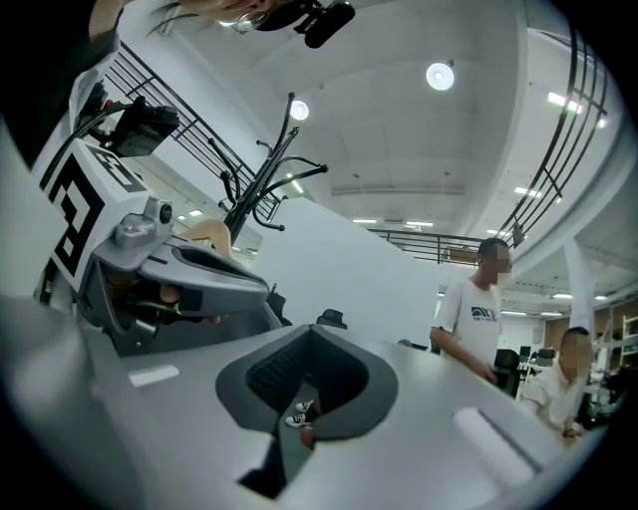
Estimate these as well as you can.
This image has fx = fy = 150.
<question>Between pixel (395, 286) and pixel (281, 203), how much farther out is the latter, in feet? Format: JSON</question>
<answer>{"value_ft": 7.0}</answer>
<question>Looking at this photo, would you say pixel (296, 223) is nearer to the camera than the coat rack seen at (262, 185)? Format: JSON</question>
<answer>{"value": false}</answer>
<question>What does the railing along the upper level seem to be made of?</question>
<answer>The railing seems to be made of dark metal.</answer>
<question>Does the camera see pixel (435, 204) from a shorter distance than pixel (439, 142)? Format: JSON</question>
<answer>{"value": false}</answer>
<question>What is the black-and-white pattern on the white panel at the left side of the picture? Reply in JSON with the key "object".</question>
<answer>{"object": "fiducial marker"}</answer>
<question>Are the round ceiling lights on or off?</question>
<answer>Switched on</answer>
